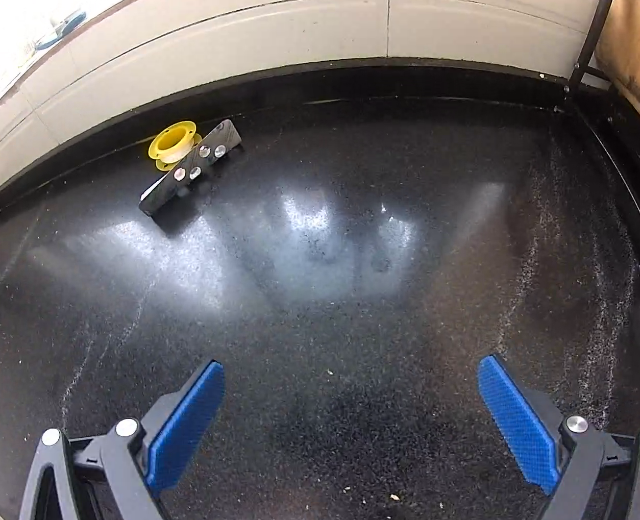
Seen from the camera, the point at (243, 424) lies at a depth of two hundred twenty-three millimetres.
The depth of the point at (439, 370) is two hundred twenty-one millimetres.
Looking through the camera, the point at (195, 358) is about two hundred fifty-one millimetres away.
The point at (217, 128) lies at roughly three hundred twenty-two millimetres from the camera.
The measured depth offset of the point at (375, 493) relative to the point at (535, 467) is one hundred twenty-eight millimetres.
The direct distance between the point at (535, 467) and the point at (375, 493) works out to one hundred seventy-five millimetres.
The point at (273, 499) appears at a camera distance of one hundred ninety-two millimetres.
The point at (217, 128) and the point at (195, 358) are two hundred forty-two millimetres apart.
